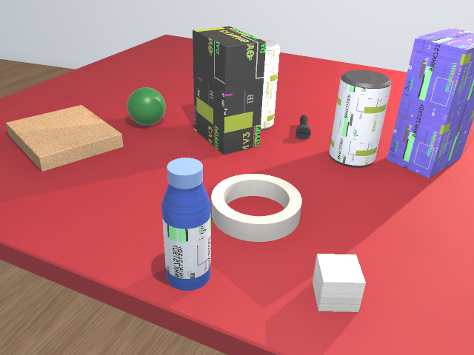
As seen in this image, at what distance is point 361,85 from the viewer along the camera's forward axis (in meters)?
0.575

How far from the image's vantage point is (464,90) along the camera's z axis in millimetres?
570

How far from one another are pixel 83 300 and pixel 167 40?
3.172ft

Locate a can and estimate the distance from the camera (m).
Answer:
(359, 117), 0.595 m

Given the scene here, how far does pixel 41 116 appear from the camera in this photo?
0.696 metres

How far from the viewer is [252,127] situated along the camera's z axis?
65.9 cm

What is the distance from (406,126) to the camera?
0.616 metres

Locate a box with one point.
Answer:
[228,87]

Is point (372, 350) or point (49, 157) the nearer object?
point (372, 350)

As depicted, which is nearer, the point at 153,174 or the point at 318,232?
the point at 318,232

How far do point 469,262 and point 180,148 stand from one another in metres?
0.404

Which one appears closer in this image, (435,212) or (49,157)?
(435,212)

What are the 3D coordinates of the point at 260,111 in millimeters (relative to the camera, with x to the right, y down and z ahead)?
(34, -96, 652)

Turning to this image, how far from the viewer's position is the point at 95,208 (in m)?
0.532

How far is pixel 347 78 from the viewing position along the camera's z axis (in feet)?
1.940

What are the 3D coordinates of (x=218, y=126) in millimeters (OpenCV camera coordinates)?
(-27, -74, 648)

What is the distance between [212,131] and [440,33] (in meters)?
0.332

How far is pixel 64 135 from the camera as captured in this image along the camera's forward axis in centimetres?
64.3

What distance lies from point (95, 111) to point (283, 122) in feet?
1.057
